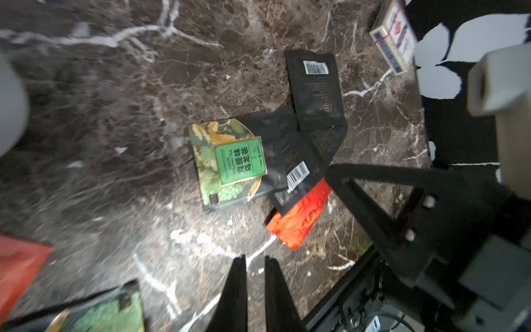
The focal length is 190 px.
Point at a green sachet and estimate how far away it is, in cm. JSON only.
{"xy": [230, 163], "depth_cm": 18.1}
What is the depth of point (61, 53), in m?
0.13
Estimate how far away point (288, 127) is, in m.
0.21
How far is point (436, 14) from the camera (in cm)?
35.6
